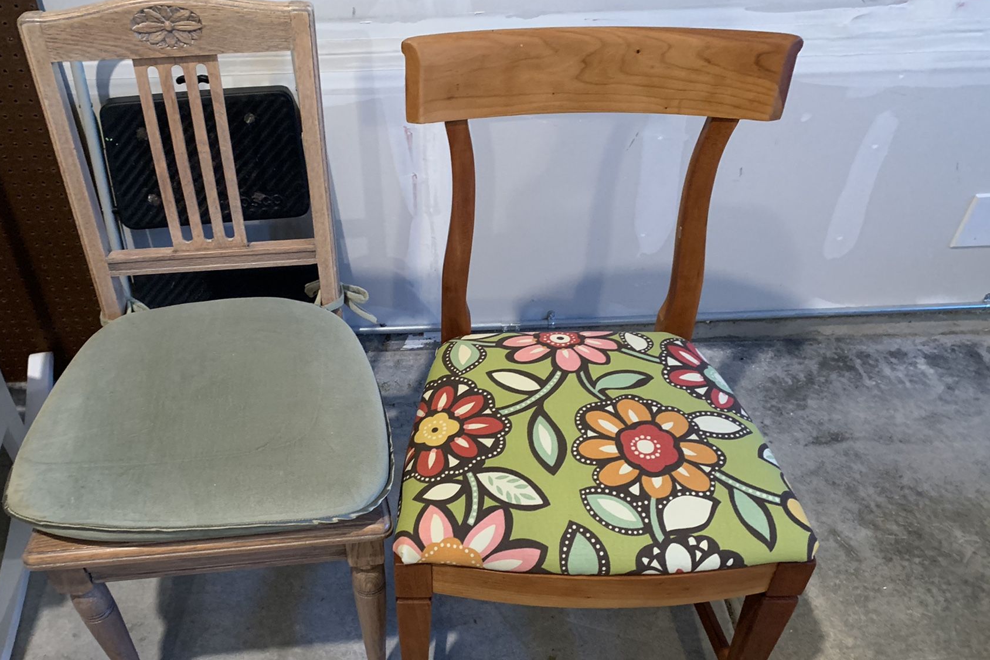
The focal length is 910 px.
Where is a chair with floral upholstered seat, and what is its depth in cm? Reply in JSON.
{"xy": [596, 398], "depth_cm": 109.5}
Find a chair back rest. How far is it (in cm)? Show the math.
Position in the image: (595, 85)
Edge pixels: (410, 122), (784, 98)
Apparent size = sqrt((784 - 410)^2 + (122 - 98)^2) = 375 px
Physical size: about 44.2 cm
Distance from the camera = focal length * physical size / apparent size = 910 * 44.2 / 375 = 107.3 cm
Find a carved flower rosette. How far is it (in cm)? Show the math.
Position in the image: (166, 26)
Edge pixels: (131, 24), (202, 29)
Apparent size = sqrt((202 - 131)^2 + (29 - 24)^2) = 71 px
Physical size: about 8.7 cm
Distance from the camera = focal length * physical size / apparent size = 910 * 8.7 / 71 = 111.5 cm
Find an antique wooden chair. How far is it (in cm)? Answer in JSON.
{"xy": [203, 369], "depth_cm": 109.7}
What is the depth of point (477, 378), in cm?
113.9
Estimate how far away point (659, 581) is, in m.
0.97
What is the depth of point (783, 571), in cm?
98.6
